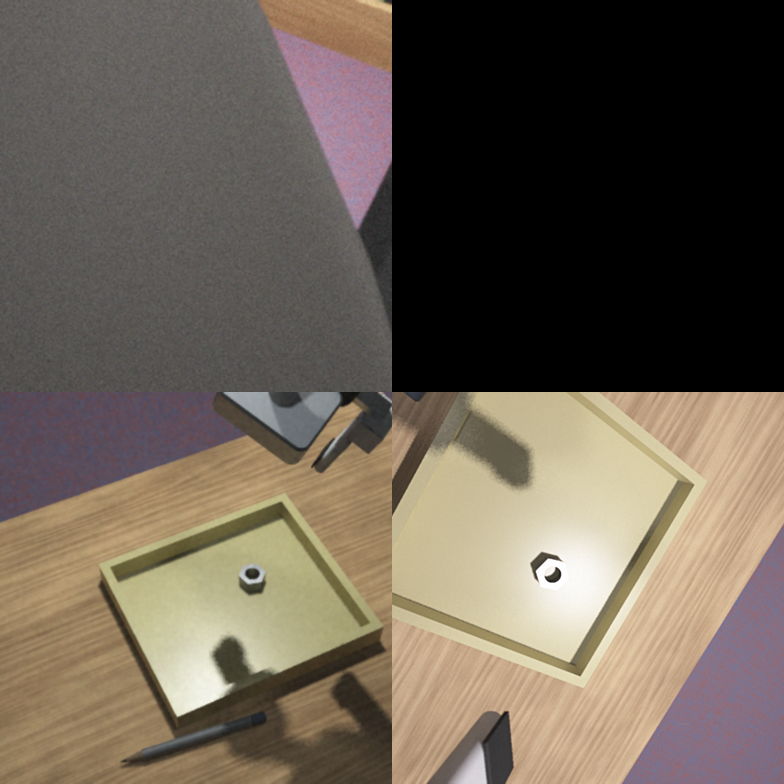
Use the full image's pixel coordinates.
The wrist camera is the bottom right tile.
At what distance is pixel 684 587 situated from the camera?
301mm

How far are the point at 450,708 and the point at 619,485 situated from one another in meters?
0.20

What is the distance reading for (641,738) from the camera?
33.3 centimetres

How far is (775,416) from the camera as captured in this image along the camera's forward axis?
279 millimetres

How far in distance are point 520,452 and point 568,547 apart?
68 mm

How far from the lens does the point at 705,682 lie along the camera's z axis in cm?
33.8

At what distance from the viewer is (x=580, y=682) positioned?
0.905 feet

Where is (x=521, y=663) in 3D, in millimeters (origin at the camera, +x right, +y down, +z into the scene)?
(-44, 50, 259)

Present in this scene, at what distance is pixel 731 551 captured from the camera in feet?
1.00

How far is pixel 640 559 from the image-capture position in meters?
0.28

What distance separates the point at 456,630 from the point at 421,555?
0.05 metres

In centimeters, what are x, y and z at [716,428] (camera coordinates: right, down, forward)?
(9.5, -11.8, 26.9)

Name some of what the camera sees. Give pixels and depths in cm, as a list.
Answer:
- tray (524, 514): 24.8 cm
- nut (554, 582): 25.9 cm

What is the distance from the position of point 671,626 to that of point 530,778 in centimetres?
17.0

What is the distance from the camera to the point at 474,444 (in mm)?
229
